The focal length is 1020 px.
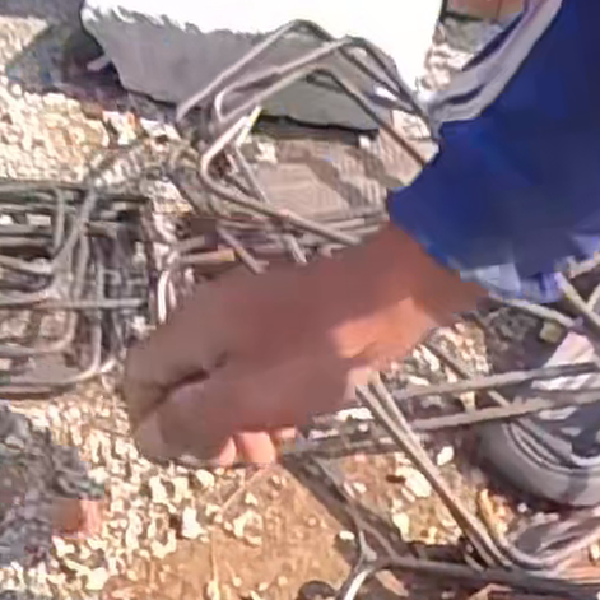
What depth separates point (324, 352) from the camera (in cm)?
37.1

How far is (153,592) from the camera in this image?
0.51m

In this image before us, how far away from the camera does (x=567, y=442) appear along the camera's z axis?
587mm

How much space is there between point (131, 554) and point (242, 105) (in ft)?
0.97

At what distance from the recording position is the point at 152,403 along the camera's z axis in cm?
41.7

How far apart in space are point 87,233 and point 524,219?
0.38m

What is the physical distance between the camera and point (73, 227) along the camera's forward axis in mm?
673

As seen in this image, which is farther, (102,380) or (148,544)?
(102,380)

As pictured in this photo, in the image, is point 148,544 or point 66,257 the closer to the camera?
point 148,544

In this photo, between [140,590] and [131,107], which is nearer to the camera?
[140,590]

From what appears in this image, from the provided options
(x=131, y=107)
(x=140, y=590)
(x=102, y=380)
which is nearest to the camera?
(x=140, y=590)

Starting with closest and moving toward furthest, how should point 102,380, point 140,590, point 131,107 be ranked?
point 140,590 → point 102,380 → point 131,107

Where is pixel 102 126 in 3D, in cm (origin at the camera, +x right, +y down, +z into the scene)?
(-14.6, -12.6, 76.3)

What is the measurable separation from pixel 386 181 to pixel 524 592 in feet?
0.98

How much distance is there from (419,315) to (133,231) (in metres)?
0.36

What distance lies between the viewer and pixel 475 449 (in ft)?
1.94

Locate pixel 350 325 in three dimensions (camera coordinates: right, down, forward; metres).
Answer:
(0.018, 0.010, 0.370)

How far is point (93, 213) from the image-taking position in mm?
685

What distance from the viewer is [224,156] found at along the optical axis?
0.64m

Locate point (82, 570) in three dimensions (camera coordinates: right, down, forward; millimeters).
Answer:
(-115, 142, 518)

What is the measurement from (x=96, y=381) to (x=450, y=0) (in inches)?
18.59

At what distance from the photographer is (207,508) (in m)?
0.55

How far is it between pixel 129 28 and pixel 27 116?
10.2 centimetres
